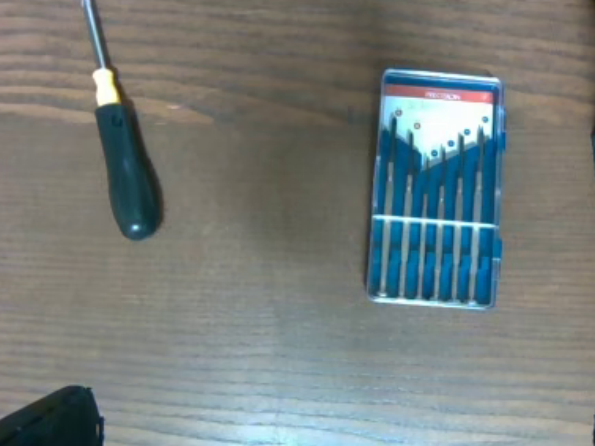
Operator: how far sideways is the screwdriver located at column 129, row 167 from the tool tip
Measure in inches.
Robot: 4.7 left
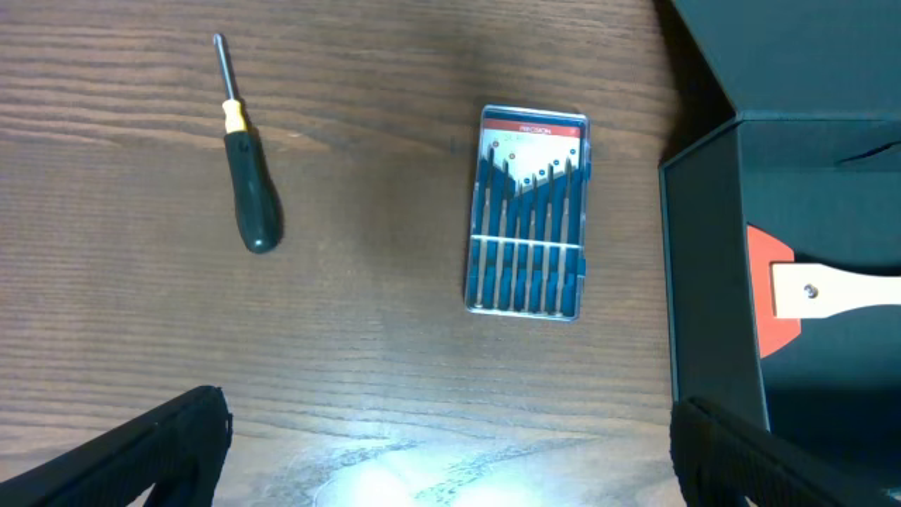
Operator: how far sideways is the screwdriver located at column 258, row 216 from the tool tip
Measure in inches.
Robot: 4.6 left
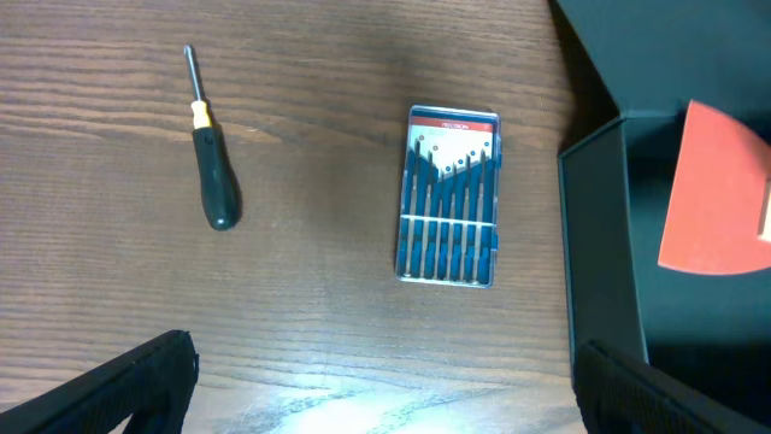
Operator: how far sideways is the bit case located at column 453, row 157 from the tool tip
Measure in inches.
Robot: 2.0 right
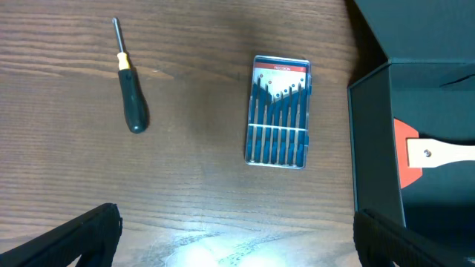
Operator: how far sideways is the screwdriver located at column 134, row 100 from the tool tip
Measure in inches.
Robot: 4.7 left
